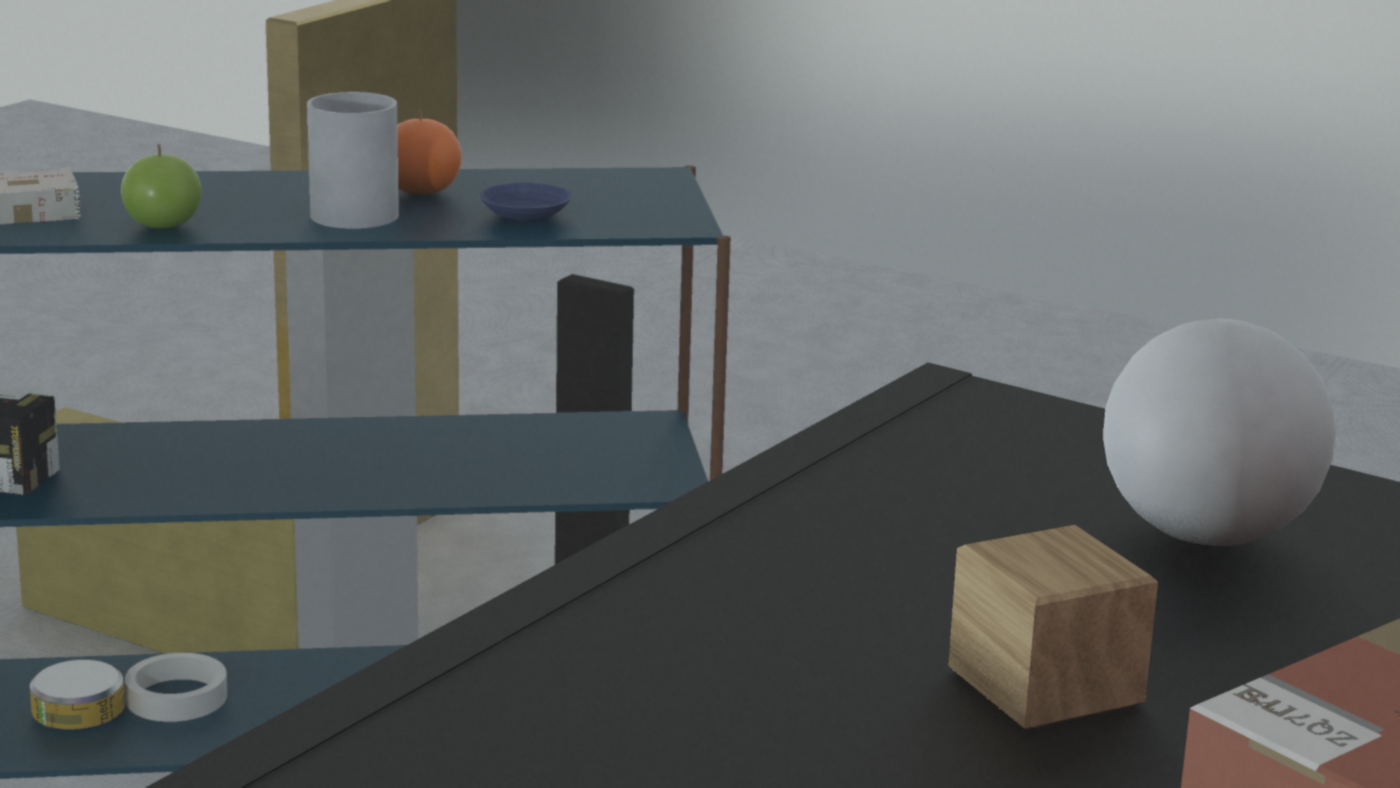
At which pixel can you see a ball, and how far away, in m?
(1219, 432), 0.579 m

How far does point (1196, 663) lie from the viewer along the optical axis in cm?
55.0

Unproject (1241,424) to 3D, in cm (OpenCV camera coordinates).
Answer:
(12.9, 0.7, 57.9)

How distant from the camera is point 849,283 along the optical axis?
5.193 metres

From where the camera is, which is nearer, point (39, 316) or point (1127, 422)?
point (1127, 422)

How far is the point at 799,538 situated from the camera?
0.608 meters

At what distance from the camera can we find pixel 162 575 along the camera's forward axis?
3.444 m

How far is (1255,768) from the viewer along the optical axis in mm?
398

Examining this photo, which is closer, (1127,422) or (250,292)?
(1127,422)

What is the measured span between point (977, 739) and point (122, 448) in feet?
6.045

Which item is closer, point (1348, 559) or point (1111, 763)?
point (1111, 763)

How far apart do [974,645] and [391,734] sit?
0.128 m

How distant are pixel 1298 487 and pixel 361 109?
1624 millimetres

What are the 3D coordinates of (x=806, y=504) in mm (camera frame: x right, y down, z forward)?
(28, 29, 629)

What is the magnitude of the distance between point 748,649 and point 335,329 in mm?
2473

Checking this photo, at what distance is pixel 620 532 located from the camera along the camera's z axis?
23.92 inches

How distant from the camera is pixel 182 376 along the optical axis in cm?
455.1

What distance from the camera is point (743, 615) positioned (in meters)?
0.567
